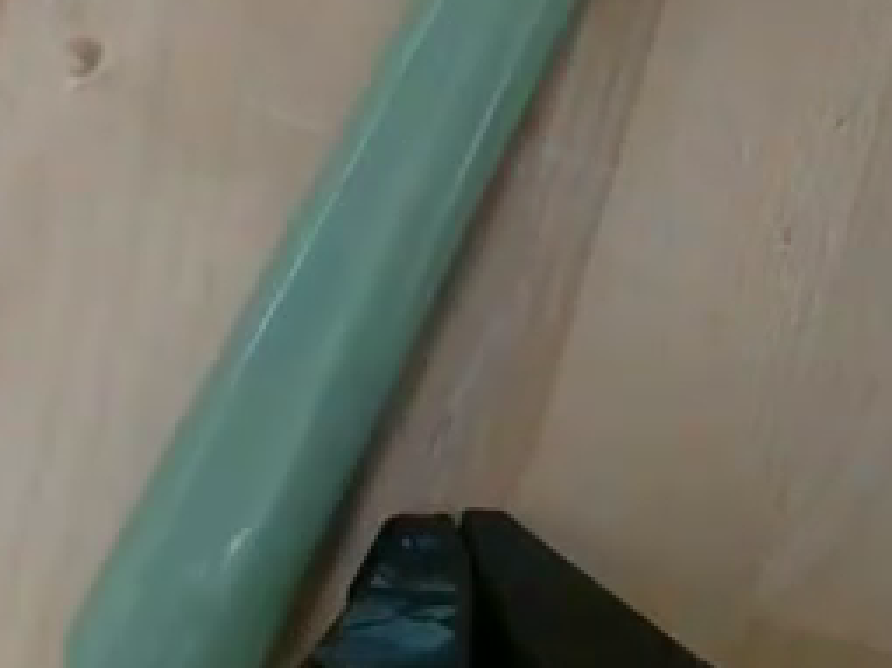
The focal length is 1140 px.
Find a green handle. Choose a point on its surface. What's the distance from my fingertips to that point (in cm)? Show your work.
Where the fingertips would meet: at (457, 581), depth: about 11.0 cm
Green handle: at (183, 617), depth: about 10.1 cm
Ahead = object depth - fingertip depth = 10.1 - 11.0 = -0.9 cm
Right of the fingertips: about -2.5 cm
Down from the fingertips: about 0.2 cm
Distance = sqrt(ahead^2 + right^2 + down^2) = sqrt((-0.9)^2 + (-2.5)^2 + 0.2^2) = 2.7 cm
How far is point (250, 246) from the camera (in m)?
0.11
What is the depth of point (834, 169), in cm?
9.7
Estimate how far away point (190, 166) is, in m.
0.11
